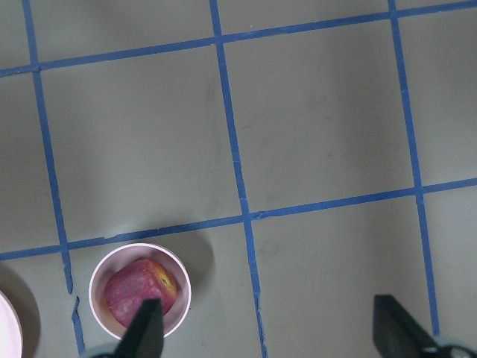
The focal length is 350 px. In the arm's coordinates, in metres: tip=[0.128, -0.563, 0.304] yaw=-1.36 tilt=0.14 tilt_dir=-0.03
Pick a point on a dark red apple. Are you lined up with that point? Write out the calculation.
Dark red apple: at (143, 280)
Going straight down, the gripper lands at: (243, 231)
Error right in the picture ≈ -0.125 m
Error up in the picture ≈ -0.052 m
Picture right, in the arm's axes = (cos(yaw), sin(yaw)) = (cos(-1.36), sin(-1.36)) = (0.209, -0.978)
Picture up, in the arm's axes = (-sin(yaw), cos(yaw)) = (0.978, 0.209)
Move = error right × picture right + error up × picture up = -0.125 × (0.209, -0.978) + (-0.052) × (0.978, 0.209) = (-0.077, 0.111) m
Goal = tip + move = (0.128, -0.563) + (-0.077, 0.111) = (0.051, -0.452) m
Distance to move = √((-0.077)² + 0.111²) = 0.135 m
Lined up (within 0.02 m)? 0.135 ≥ 0.02, so no
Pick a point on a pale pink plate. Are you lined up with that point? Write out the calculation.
Pale pink plate: at (10, 331)
Going straight down, the gripper lands at: (243, 231)
Error right in the picture ≈ -0.306 m
Error up in the picture ≈ -0.123 m
Picture right, in the arm's axes = (cos(yaw), sin(yaw)) = (cos(-1.36), sin(-1.36)) = (0.209, -0.978)
Picture up, in the arm's axes = (-sin(yaw), cos(yaw)) = (0.978, 0.209)
Move = error right × picture right + error up × picture up = -0.306 × (0.209, -0.978) + (-0.123) × (0.978, 0.209) = (-0.184, 0.274) m
Goal = tip + move = (0.128, -0.563) + (-0.184, 0.274) = (-0.056, -0.289) m
Distance to move = √((-0.184)² + 0.274²) = 0.330 m
Lined up (within 0.02 m)? 0.330 ≥ 0.02, so no
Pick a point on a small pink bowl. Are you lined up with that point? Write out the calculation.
Small pink bowl: at (120, 257)
Going straight down, the gripper lands at: (243, 231)
Error right in the picture ≈ -0.161 m
Error up in the picture ≈ -0.029 m
Picture right, in the arm's axes = (cos(yaw), sin(yaw)) = (cos(-1.36), sin(-1.36)) = (0.209, -0.978)
Picture up, in the arm's axes = (-sin(yaw), cos(yaw)) = (0.978, 0.209)
Move = error right × picture right + error up × picture up = -0.161 × (0.209, -0.978) + (-0.029) × (0.978, 0.209) = (-0.062, 0.151) m
Goal = tip + move = (0.128, -0.563) + (-0.062, 0.151) = (0.066, -0.412) m
Distance to move = √((-0.062)² + 0.151²) = 0.163 m
Lined up (within 0.02 m)? 0.163 ≥ 0.02, so no
